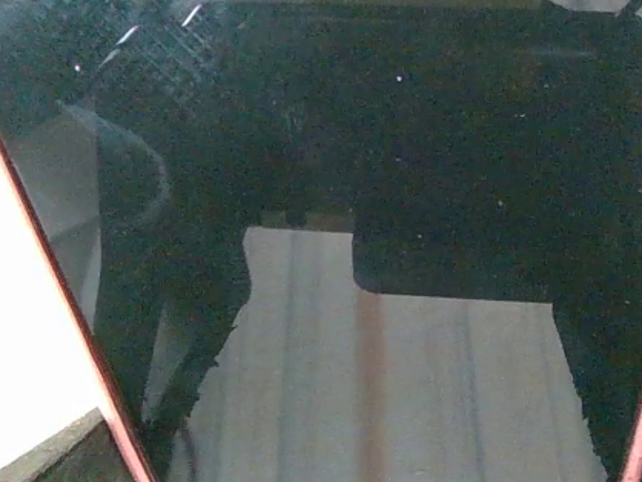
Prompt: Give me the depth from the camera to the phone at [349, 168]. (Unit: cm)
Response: around 7 centimeters

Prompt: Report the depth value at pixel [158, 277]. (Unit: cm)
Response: around 8 centimeters

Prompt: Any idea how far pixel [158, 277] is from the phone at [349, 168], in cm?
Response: around 3 centimeters

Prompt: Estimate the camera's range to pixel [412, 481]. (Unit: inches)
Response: around 4 inches

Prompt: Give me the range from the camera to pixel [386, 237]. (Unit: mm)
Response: around 72 millimeters

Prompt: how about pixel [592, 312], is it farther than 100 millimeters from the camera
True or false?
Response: false

